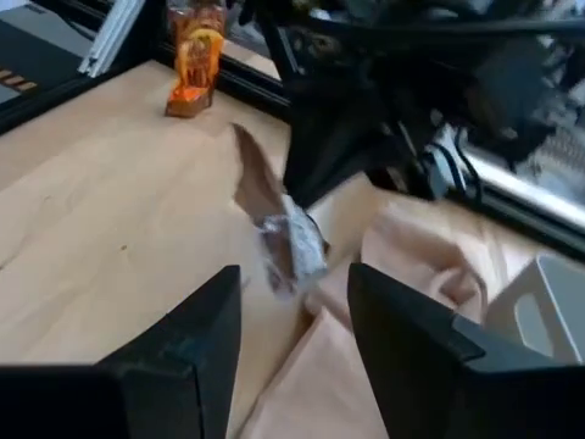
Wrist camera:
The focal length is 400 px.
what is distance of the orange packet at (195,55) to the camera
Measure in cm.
Roughly 39.2 cm.
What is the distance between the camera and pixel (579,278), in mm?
It's about 317 mm away.
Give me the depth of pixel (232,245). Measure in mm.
That's 311 mm.
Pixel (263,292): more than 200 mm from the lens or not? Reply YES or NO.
YES
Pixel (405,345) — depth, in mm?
Roughly 76 mm from the viewpoint.
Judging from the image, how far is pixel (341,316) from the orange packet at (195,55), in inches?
Looks like 11.5 in.
